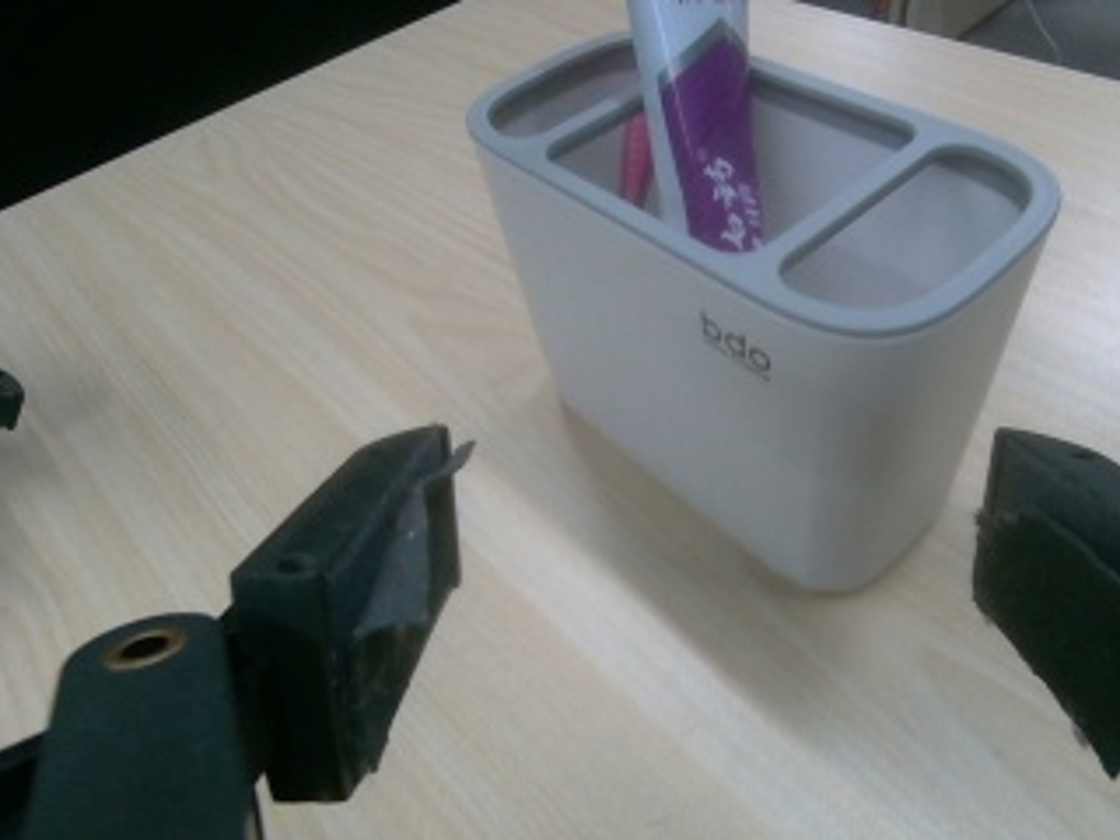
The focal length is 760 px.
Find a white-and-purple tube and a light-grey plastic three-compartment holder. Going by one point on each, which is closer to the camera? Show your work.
White-and-purple tube: at (701, 120), depth ≈ 19.6 cm
Light-grey plastic three-compartment holder: at (747, 369), depth ≈ 17.2 cm
Comparison: 17.2 < 19.6
Closer: light-grey plastic three-compartment holder
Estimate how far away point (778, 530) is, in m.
0.214
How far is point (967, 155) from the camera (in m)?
0.178
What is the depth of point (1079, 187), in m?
0.349
